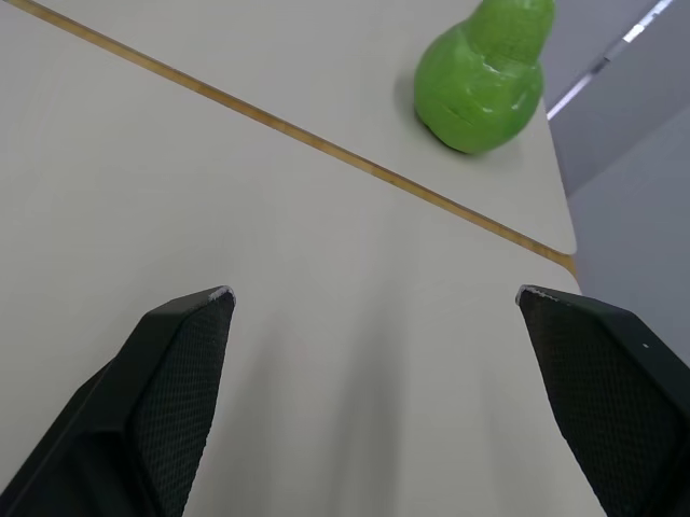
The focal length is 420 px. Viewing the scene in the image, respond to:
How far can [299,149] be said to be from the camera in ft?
0.715

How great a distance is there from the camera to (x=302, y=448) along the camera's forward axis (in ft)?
0.459

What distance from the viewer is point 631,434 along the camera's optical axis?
64 mm

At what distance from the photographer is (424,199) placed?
0.237 m

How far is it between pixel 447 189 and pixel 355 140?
0.062m

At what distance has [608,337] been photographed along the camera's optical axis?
69 millimetres

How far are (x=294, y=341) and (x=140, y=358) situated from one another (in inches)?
3.79

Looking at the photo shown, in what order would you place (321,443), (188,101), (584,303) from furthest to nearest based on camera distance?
(188,101)
(321,443)
(584,303)

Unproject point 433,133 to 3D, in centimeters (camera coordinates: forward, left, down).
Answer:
(26.4, -5.5, -8.1)

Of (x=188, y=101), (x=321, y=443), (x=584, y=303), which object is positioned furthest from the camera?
(x=188, y=101)

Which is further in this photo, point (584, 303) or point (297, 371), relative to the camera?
point (297, 371)

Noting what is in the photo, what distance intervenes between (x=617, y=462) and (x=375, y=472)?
0.095m

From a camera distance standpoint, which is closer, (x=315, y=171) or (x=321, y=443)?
(x=321, y=443)

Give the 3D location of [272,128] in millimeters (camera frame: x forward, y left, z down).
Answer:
(218, 39, -69)

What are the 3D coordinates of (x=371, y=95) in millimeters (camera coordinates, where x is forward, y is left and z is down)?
(270, -16, -107)

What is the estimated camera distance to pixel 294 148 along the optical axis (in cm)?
21.7

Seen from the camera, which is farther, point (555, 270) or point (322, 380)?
point (555, 270)

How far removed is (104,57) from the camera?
19.9 cm

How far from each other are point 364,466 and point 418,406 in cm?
3.3

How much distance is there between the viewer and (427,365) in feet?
0.577

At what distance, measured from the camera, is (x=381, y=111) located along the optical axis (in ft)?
0.867

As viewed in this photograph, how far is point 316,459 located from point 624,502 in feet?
0.318

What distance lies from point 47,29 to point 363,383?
21.6 centimetres
